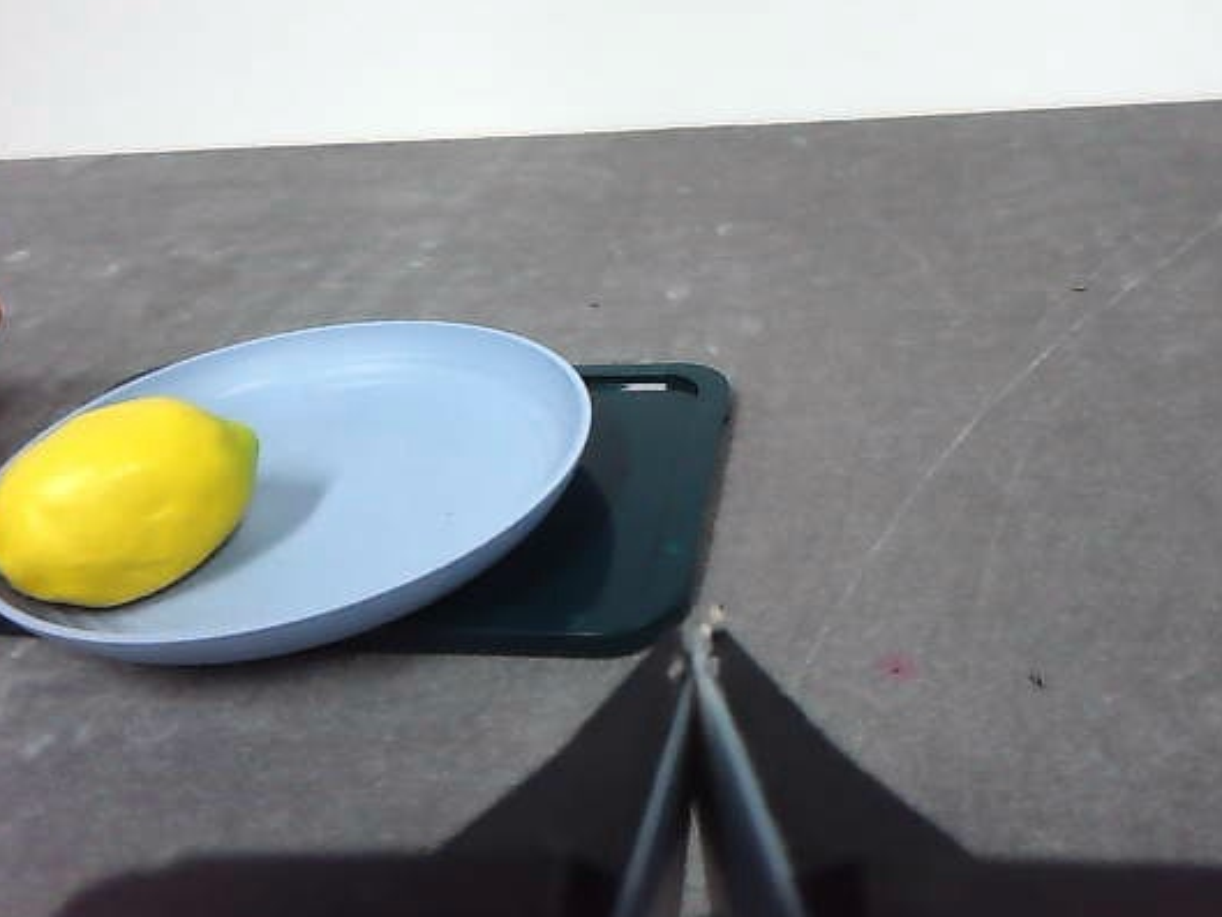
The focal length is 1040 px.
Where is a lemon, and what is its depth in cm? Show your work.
Pixel: (135, 490)
Endpoints: (81, 415), (166, 586)
Span in pixels = √((166 - 81)² + (586 - 415)²) = 191 px
Physical span ≈ 5.8 cm
Distance from the camera = focal length · physical span / span in pixels = 1040 · 5.8 / 191 = 31.6 cm
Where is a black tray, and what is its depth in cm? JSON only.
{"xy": [592, 585], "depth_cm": 32.2}
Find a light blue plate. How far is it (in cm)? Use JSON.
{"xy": [423, 444], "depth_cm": 39.1}
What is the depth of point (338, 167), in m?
0.73
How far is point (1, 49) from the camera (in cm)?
76.9
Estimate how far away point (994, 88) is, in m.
0.71
